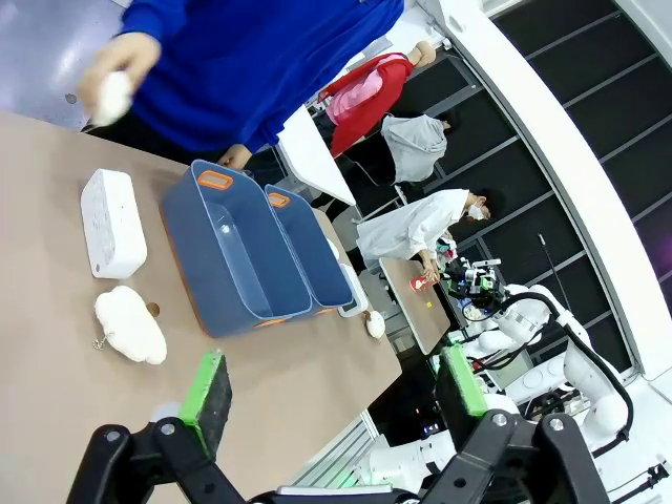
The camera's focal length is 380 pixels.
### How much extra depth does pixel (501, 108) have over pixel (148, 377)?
approximately 3.087 metres

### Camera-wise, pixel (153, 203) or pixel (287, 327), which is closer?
pixel (153, 203)

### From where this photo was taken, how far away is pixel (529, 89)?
approximately 3.273 metres

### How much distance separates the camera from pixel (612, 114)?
approximately 2.932 metres

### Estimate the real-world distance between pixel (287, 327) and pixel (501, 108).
approximately 3.705 metres

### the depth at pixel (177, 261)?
approximately 0.551 metres

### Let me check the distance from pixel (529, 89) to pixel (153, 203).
approximately 3.887 metres

